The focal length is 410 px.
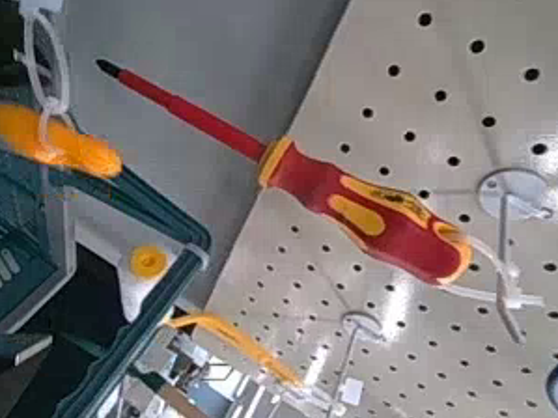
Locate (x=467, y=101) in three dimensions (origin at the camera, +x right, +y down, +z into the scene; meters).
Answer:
(0.100, -0.058, 0.229)

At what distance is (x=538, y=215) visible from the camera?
247mm

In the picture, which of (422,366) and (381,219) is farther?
(422,366)

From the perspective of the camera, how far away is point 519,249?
0.266 metres

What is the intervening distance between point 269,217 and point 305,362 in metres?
0.194

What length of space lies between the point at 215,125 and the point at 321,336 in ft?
0.895

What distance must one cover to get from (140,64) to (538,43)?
0.284 metres

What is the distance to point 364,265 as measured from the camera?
1.062 feet

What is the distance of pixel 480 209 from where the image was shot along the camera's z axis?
0.261 m

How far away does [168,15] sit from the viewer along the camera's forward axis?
1.006 ft

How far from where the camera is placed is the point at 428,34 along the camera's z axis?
21.8 centimetres

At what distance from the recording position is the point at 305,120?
0.893 feet

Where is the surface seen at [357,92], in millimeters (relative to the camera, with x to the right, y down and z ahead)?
(46, -70, 248)

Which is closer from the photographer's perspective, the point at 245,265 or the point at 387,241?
the point at 387,241

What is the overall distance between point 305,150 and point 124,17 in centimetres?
19.1

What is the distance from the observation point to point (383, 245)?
0.587 feet

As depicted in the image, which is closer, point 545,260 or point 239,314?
point 545,260
